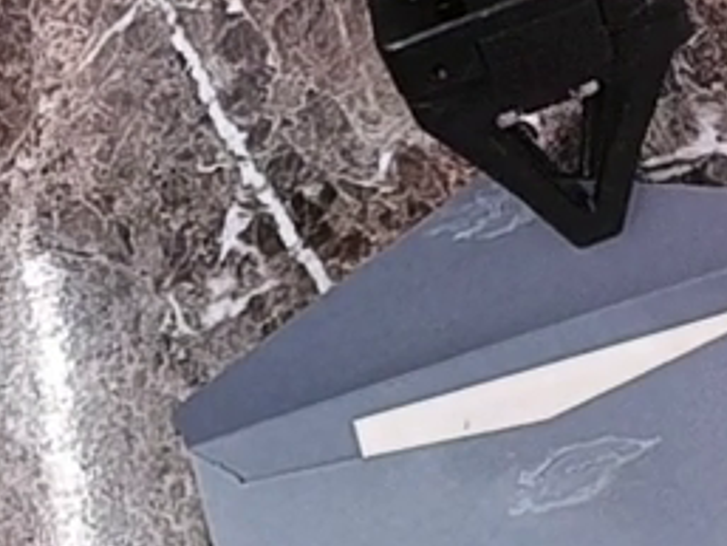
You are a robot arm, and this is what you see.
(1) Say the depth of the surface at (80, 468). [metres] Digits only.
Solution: 0.306
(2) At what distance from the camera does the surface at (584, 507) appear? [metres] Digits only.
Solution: 0.277
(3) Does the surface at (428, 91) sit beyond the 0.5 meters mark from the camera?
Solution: no
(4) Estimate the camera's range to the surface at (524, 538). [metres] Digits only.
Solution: 0.276
